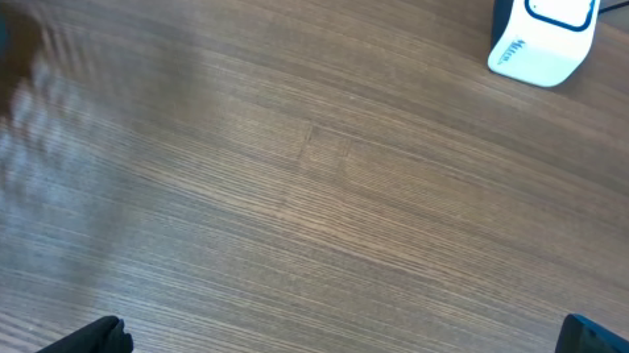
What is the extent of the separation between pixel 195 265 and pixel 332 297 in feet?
0.357

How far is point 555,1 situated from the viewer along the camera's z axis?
15.82 inches

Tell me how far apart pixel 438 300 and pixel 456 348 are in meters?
0.040

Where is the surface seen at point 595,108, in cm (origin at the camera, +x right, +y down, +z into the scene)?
(31.1, -7.5, 45.2)

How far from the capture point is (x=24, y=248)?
0.320m

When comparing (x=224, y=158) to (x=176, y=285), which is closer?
(x=176, y=285)

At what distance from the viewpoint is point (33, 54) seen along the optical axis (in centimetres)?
37.9

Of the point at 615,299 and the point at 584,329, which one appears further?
the point at 615,299

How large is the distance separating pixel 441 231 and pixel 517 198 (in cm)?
9.0

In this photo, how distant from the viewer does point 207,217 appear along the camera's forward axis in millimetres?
347

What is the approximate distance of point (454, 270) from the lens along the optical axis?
35.8cm

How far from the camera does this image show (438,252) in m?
0.362

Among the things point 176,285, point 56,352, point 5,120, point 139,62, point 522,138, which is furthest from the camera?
point 522,138

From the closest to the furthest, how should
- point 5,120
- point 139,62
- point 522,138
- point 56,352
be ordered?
point 56,352 → point 5,120 → point 139,62 → point 522,138

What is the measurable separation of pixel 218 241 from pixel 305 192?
3.21 inches

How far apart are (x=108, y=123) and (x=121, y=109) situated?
0.016 m

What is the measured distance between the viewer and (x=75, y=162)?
0.349m

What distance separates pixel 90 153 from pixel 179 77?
0.327 ft

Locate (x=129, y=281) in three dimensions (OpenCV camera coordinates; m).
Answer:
(-0.135, 0.077, 0.321)

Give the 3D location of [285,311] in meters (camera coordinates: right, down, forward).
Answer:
(-0.022, 0.104, 0.328)

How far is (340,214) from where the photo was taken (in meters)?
0.364

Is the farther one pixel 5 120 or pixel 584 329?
pixel 5 120

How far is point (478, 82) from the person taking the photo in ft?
1.445
